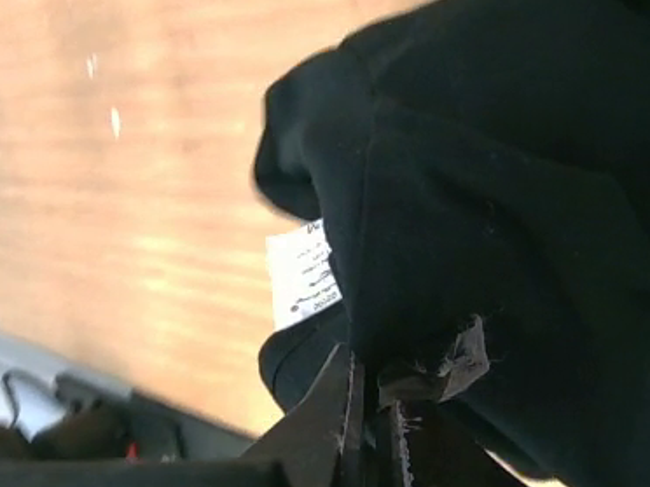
[request] What's the z-distance of the point at (91,384) from the camera? Reply in plain English.
[reply] In camera coordinates, the point at (91,384) has a depth of 25.5 in.
[request] How far into the scene is the point at (407,311), counting from the camera? Reply in plain English.
[reply] In camera coordinates, the point at (407,311) has a depth of 5.3 in.
[request] distance camera the point at (41,119)
Reply in plain English.
[reply] The depth of the point at (41,119) is 22.2 in.
[request] Can you measure the point at (100,133) to the point at (584,145)? Reply in plain English.
[reply] Straight-line distance, the point at (100,133) to the point at (584,145): 15.8 in.
[request] Okay, the point at (60,274) versus the point at (262,255): which one's closer to the camera? Reply in plain English.
[reply] Comparing the point at (60,274) with the point at (262,255), the nearer to the camera is the point at (262,255).
